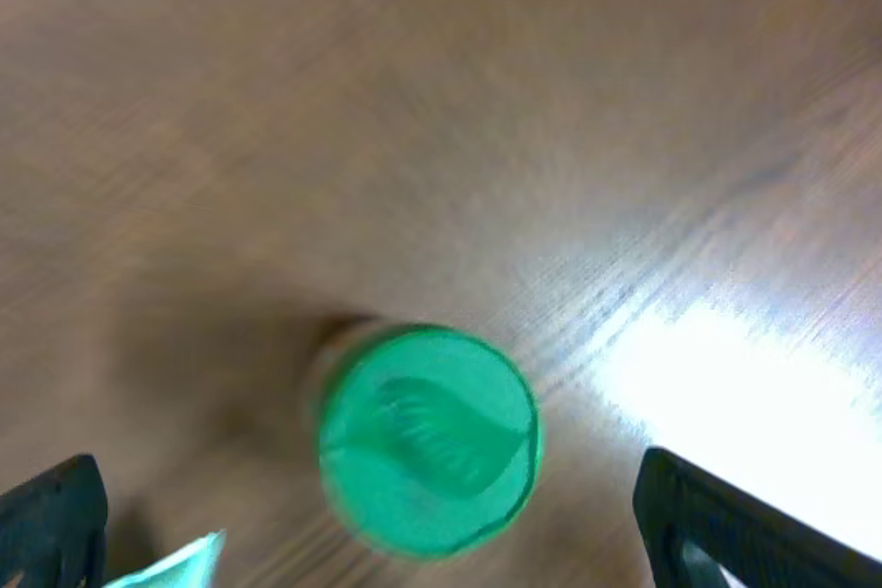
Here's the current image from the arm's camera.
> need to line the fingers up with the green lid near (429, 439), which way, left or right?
right
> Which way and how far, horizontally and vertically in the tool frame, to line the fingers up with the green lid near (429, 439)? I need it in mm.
right by 17 millimeters, then down by 35 millimeters
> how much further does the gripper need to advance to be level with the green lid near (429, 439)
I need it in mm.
roughly 51 millimeters
